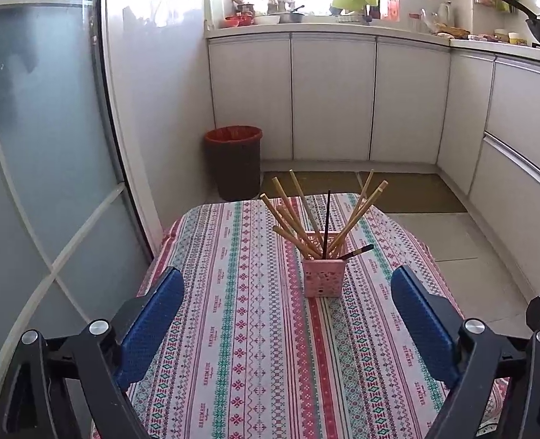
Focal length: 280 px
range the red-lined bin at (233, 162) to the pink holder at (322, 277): 82.5 cm
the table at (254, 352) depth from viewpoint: 40.4 cm
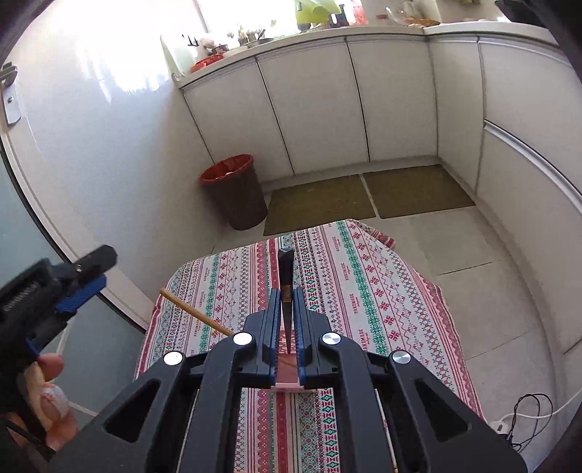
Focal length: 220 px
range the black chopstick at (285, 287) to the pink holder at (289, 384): 16.0 cm
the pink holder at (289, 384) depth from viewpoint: 20.7 cm
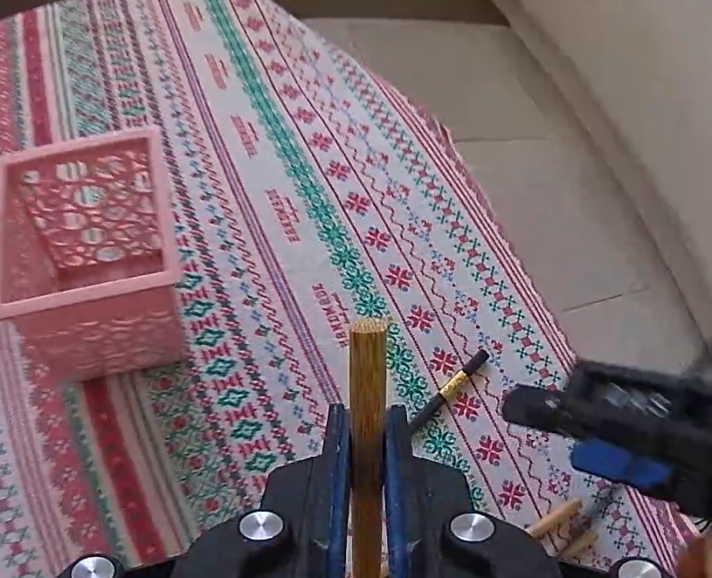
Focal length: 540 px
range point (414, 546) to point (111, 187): 20.9 cm
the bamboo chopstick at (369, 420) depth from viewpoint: 11.3 cm
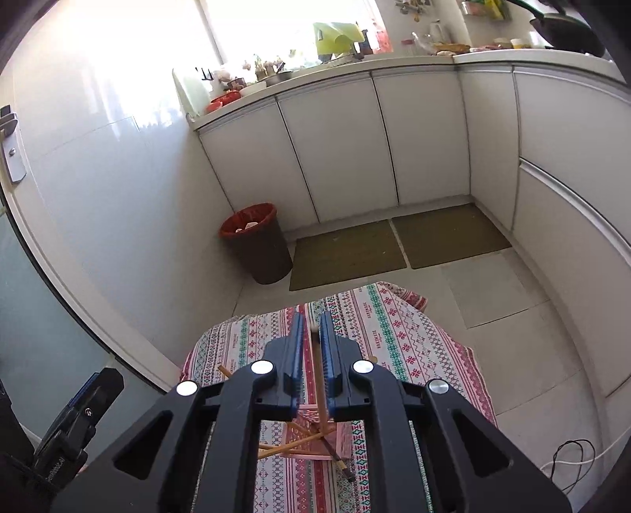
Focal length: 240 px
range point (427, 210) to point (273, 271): 82.3 cm
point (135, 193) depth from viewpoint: 57.2 cm
